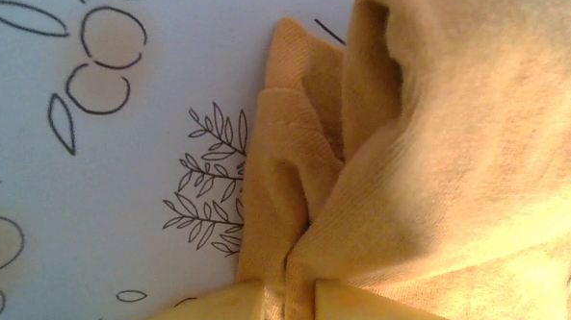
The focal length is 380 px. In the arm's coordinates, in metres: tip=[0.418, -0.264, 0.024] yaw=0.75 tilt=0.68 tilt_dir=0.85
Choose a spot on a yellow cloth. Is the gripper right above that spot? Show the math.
Yellow cloth: pixel (415, 172)
Going straight down, the gripper lands at: (287, 296)
Gap right in the image: about 0.011 m
Gap up in the image: about 0.039 m
Image right, in the arm's axes = (cos(yaw), sin(yaw)) = (cos(0.75), sin(0.75)) = (0.732, 0.682)
Image up, in the arm's axes = (-sin(yaw), cos(yaw)) = (-0.682, 0.732)
Move = gap right * image right + gap up * image up = 0.011 * (0.732, 0.682) + 0.039 * (-0.682, 0.732) = (-0.019, 0.036) m
Goal = tip + move = (0.418, -0.264) + (-0.019, 0.036) = (0.399, -0.228) m
Length of the move = sqrt((-0.019)^2 + 0.036^2) = 0.041 m
Lined up (within 0.02 m)? 0.041 >= 0.02, so no
